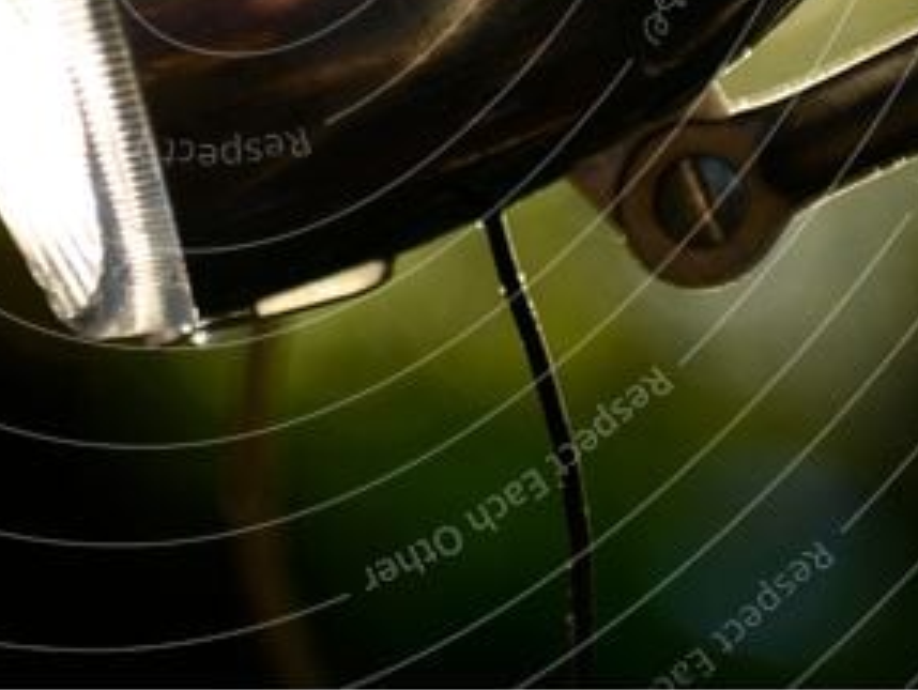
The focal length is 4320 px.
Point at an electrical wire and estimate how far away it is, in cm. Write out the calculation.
Pixel: (560, 450)
Opposite edges: (502, 213), (588, 681)
Apparent size = √((588 - 502)² + (681 - 213)²) = 476 px
Physical size ≈ 5.2 cm
Depth = focal length · physical size / apparent size = 4320 · 5.2 / 476 = 47.2 cm
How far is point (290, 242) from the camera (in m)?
0.417
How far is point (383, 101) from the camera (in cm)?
40.8
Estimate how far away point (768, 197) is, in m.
0.449
